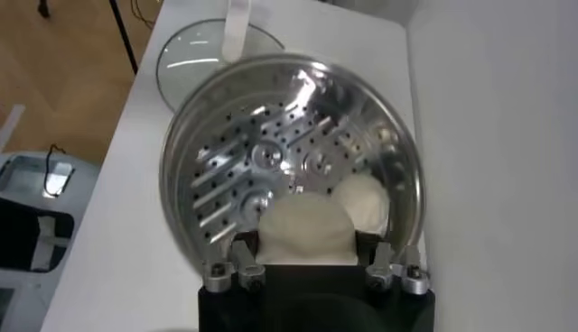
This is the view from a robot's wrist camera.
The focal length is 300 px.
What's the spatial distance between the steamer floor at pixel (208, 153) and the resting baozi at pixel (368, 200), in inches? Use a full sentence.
A straight line from the steamer floor at pixel (208, 153) to the resting baozi at pixel (368, 200) would be 8.1 in long.
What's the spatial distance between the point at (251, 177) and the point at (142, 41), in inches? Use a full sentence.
A straight line from the point at (251, 177) to the point at (142, 41) would be 55.7 in long.
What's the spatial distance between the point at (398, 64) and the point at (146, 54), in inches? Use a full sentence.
A straight line from the point at (398, 64) to the point at (146, 54) would be 22.4 in long.
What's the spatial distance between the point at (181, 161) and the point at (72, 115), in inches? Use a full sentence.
A straight line from the point at (181, 161) to the point at (72, 115) would be 49.1 in long.
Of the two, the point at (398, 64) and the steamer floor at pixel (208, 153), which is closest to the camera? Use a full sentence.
Depth-wise, of the point at (398, 64) and the steamer floor at pixel (208, 153), the nearer is the steamer floor at pixel (208, 153).
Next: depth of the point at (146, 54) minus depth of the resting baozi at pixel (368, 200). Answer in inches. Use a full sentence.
Compared with the resting baozi at pixel (368, 200), the point at (146, 54) is farther from the lens by 9.4 in.
